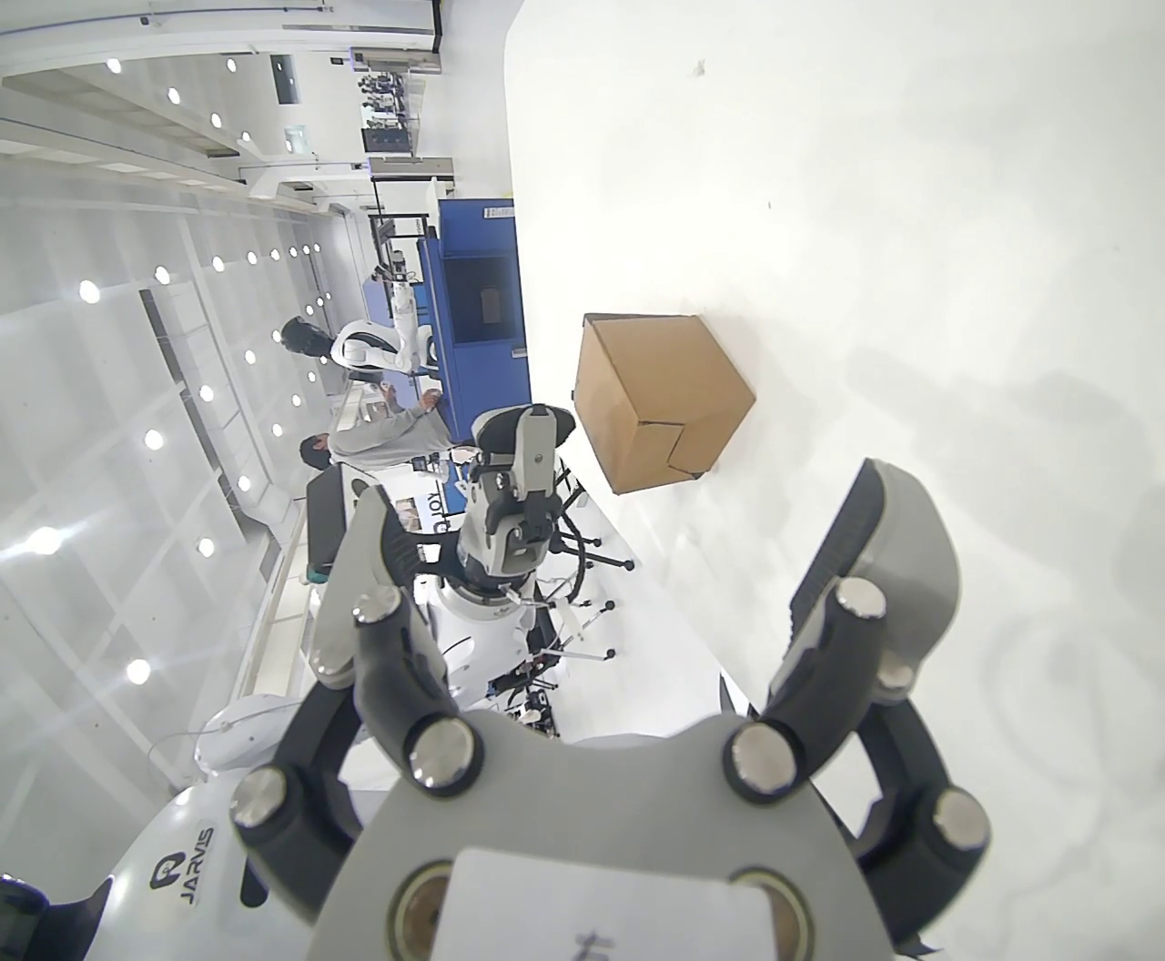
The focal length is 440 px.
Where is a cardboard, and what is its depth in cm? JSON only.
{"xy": [661, 399], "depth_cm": 25.8}
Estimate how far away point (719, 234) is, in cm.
27.0
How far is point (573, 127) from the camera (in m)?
0.43
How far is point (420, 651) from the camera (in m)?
0.08
